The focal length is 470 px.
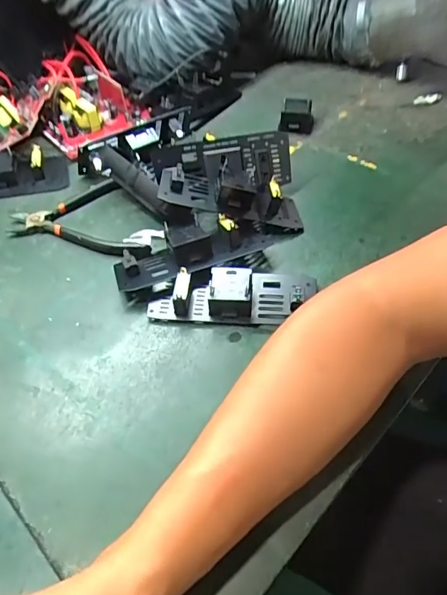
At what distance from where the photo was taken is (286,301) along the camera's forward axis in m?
0.391

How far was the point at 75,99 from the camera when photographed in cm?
57.9

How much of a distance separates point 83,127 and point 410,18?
44.1 centimetres

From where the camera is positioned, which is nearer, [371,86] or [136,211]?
[136,211]

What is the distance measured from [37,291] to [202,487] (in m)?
0.262

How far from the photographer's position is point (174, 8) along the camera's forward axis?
1.821 ft

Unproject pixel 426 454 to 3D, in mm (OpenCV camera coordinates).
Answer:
(199, 154, 462)

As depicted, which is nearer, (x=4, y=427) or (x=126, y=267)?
(x=4, y=427)

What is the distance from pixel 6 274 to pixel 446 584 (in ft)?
1.543

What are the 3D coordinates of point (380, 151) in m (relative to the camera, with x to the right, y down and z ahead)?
(0.181, -0.169, 0.544)

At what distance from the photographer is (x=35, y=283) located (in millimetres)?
430

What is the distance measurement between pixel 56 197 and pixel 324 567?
453mm

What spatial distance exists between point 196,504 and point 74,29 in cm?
61.0

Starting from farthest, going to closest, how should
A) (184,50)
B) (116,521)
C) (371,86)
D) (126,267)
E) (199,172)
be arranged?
(371,86), (184,50), (199,172), (126,267), (116,521)

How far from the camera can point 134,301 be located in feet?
1.354

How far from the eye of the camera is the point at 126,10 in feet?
1.881

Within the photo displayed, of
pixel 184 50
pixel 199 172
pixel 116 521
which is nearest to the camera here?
pixel 116 521

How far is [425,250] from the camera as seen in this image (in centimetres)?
30.3

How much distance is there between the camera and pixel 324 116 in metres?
0.603

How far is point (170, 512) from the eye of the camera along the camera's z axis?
238mm

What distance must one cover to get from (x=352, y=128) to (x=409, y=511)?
0.440 metres

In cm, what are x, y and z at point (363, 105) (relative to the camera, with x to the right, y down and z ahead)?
(18.8, -25.8, 63.1)

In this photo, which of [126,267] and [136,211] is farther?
[136,211]
